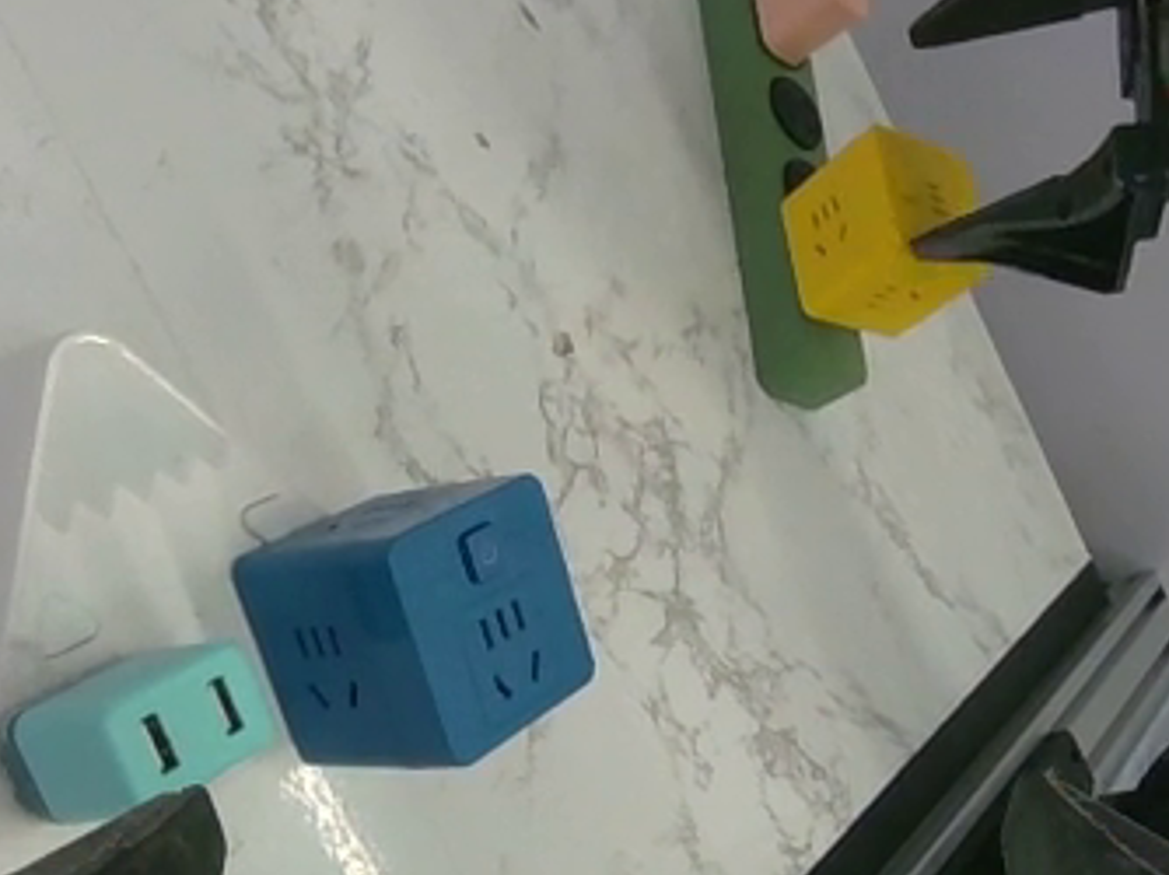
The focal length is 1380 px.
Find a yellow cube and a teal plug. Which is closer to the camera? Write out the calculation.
Yellow cube: pixel (894, 183), depth ≈ 56.1 cm
Teal plug: pixel (148, 726), depth ≈ 27.9 cm
Comparison: 27.9 < 56.1
Closer to the camera: teal plug
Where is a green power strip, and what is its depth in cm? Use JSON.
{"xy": [806, 358], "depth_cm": 61.6}
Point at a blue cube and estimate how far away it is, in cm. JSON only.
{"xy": [418, 628], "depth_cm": 31.9}
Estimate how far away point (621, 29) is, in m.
0.61
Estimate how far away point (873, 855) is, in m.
0.59
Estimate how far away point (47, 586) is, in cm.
31.1
